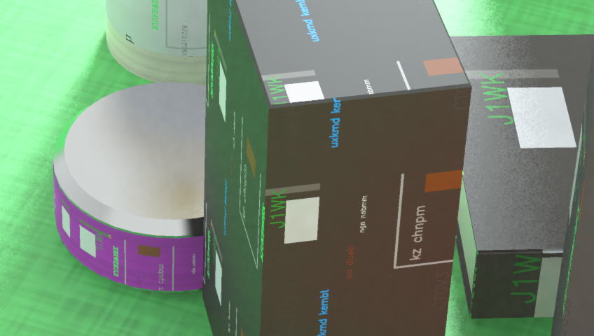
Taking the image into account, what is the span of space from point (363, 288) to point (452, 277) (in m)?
0.13

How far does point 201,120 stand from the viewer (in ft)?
2.88

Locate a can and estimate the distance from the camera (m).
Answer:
[136,187], 0.847 m

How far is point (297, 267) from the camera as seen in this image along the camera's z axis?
729 millimetres

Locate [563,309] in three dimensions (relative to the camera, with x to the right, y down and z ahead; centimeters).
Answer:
(8.5, 4.5, 76.8)

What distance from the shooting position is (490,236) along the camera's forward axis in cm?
83.9

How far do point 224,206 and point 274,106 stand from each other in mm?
103

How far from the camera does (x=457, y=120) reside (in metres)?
0.70

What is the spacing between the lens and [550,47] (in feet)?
3.03

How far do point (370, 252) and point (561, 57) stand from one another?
0.705ft

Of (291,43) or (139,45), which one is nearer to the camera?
(291,43)

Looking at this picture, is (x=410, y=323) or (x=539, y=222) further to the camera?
(x=539, y=222)

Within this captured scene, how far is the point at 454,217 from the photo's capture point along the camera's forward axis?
28.71 inches

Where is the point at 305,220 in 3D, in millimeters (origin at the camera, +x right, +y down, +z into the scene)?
(2, 16, 717)

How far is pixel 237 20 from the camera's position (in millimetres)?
720

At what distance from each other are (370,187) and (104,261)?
166mm

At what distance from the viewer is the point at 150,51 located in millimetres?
940

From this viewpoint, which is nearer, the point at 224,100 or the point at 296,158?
the point at 296,158
